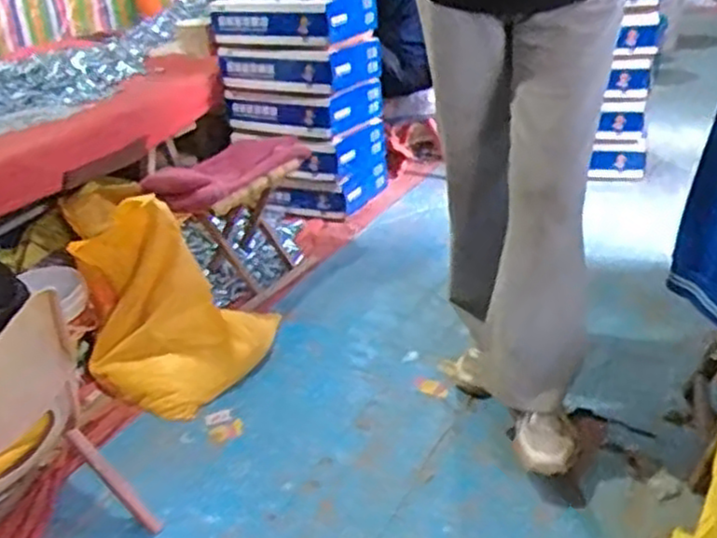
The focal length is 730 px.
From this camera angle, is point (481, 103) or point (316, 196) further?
point (316, 196)

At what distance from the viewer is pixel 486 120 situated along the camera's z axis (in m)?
1.256

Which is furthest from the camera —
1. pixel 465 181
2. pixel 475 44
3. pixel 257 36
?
pixel 257 36

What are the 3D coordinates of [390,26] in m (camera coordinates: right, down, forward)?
(0.095, -0.723, 2.190)

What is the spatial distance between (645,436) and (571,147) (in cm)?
56.0

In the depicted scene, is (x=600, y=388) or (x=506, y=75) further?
(x=600, y=388)

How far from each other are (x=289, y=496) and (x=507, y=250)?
0.563 meters

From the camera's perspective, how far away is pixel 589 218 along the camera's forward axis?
234.8cm

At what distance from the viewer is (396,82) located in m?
2.246

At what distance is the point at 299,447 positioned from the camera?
1351 millimetres

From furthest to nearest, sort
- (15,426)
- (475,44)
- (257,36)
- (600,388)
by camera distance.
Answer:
(257,36) > (600,388) > (475,44) > (15,426)

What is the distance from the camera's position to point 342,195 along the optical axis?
6.903 feet

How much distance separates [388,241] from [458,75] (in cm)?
83.0

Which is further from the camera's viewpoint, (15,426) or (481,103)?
(481,103)

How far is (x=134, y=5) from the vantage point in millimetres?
2598

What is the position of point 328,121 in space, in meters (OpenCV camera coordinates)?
(-0.082, -0.406, 2.019)

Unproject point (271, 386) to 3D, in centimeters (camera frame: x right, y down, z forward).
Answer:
(-17.8, 24.2, 150.0)

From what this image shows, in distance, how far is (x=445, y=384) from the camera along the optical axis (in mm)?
1464

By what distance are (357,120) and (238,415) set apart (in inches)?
38.82

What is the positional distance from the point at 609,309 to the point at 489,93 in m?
0.813

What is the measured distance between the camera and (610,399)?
1.422 m

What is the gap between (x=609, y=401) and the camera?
1416 millimetres

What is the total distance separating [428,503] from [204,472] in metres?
0.398
